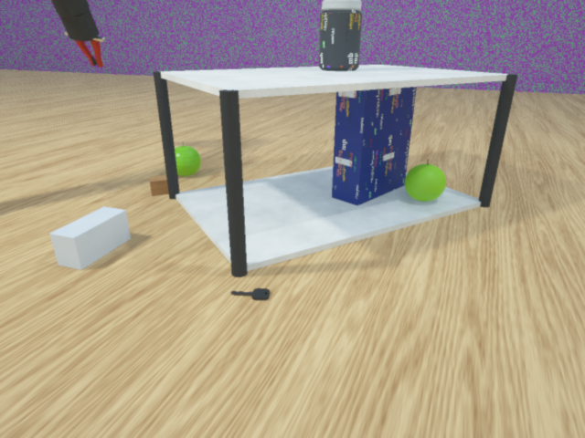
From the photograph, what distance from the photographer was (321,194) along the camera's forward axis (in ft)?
2.530

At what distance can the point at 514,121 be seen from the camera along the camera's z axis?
1.521m

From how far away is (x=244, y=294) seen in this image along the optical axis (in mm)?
479

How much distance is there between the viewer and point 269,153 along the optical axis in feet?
3.557

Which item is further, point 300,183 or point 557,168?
point 557,168

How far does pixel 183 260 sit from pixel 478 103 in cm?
185.8

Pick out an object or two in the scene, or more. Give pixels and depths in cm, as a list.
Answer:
- block (90,237): 54.2 cm
- jar (340,35): 67.7 cm
- key (254,294): 47.8 cm

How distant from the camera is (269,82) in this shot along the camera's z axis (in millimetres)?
518

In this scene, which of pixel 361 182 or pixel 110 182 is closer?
pixel 361 182

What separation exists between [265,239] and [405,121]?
14.16 inches

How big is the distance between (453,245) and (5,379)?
558 millimetres

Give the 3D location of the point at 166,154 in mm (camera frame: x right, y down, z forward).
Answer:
(-228, -117, 736)

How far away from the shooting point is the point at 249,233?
2.025 ft

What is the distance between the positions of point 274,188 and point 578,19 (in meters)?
2.347

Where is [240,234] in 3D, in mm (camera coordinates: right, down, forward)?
(-63, 20, 496)

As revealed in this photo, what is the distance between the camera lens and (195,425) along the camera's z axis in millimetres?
319

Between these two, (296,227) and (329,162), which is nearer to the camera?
(296,227)

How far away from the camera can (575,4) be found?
7.156 feet
